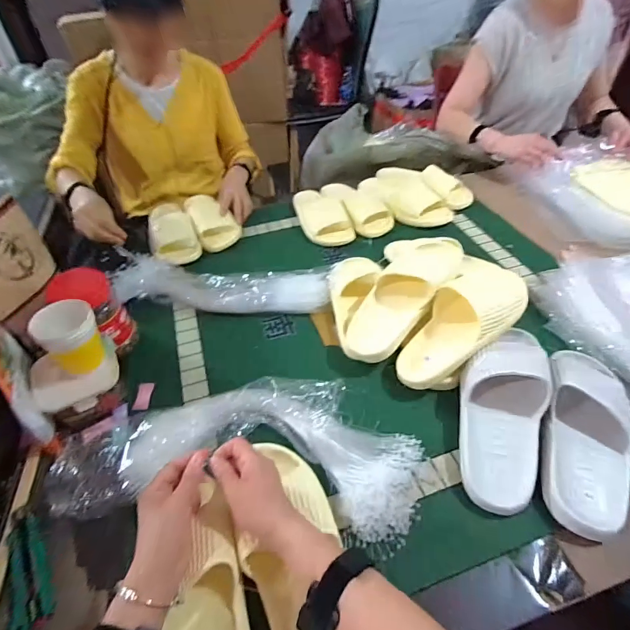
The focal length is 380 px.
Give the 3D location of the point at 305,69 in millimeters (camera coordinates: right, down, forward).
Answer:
(-56, -1520, 2352)

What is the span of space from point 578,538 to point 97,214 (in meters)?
0.898

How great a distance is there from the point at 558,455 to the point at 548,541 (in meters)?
0.101

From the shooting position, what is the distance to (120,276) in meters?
0.735

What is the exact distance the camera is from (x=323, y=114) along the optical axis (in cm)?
248.9

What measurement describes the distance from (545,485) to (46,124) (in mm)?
2261

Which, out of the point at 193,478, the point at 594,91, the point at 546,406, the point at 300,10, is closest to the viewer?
the point at 193,478

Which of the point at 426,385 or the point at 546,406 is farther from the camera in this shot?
the point at 426,385

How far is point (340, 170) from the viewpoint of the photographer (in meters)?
1.059

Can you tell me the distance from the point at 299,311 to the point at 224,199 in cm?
40.2

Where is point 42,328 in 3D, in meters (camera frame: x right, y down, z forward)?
(-0.359, 0.018, 0.500)

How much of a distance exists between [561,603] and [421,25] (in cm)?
274.2

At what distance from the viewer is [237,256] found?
0.885 m

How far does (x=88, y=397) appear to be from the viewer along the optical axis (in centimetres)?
54.4

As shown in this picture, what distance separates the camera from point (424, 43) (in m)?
2.298

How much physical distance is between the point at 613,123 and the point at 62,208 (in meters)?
1.503

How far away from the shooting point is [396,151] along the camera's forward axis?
1.006 m

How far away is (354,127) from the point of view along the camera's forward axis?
1130 mm

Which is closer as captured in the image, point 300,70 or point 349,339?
point 349,339

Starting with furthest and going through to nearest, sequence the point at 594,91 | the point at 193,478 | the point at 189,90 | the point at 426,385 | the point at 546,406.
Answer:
the point at 594,91 > the point at 189,90 > the point at 426,385 > the point at 546,406 > the point at 193,478

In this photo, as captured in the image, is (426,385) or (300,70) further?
(300,70)

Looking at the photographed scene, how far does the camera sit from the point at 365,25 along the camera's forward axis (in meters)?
2.088

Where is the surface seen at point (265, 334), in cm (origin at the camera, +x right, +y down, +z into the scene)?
(-8.8, 3.4, 67.5)
